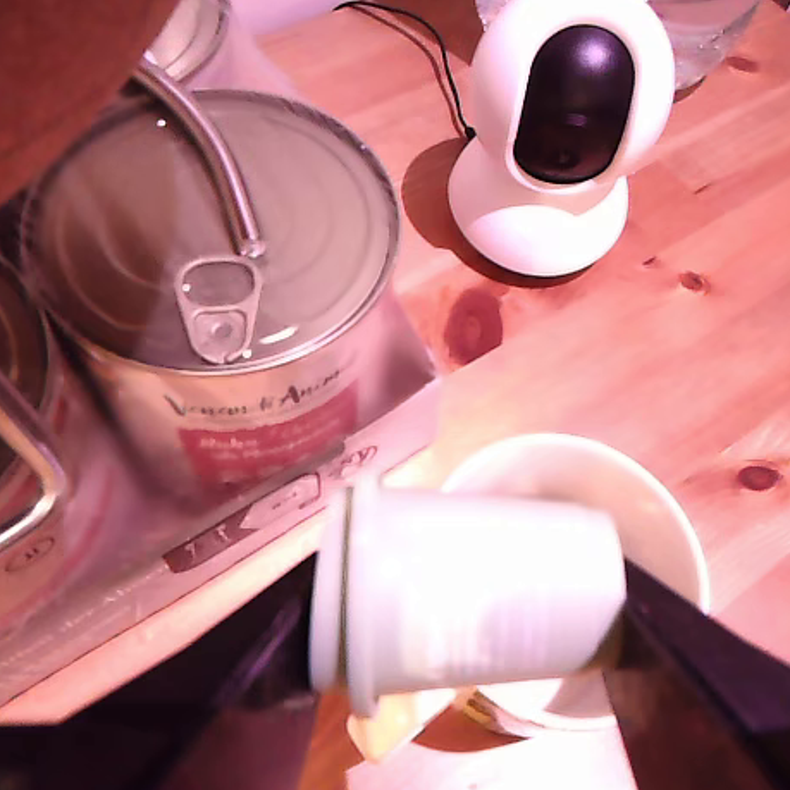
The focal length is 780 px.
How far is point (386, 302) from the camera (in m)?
0.224
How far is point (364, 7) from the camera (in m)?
0.440
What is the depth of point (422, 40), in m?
0.431
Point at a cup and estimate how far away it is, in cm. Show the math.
Location: (443, 591)
Opposite edges: (313, 592), (611, 625)
Apparent span = sqrt((611 - 313)^2 + (625 - 592)^2) = 300 px
True span: about 3.9 cm
Distance = focal length * true span / apparent span = 780 * 3.9 / 300 = 10.1 cm
